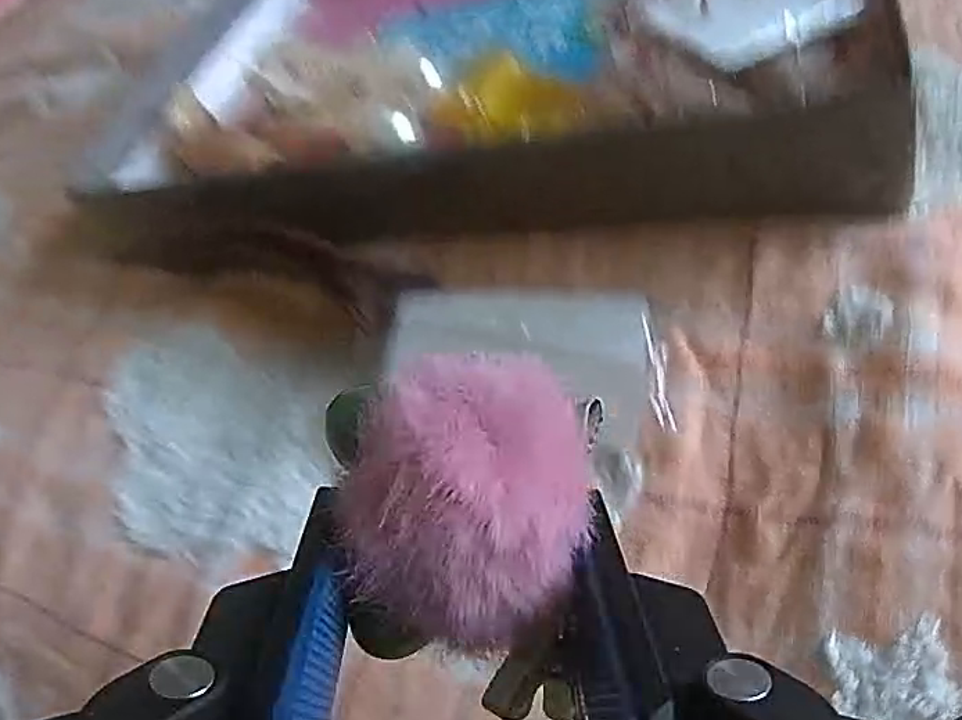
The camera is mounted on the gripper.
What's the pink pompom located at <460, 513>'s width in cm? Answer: Roughly 3.1 centimeters.
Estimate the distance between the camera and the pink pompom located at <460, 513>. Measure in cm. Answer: Somewhere near 9.7 centimeters.
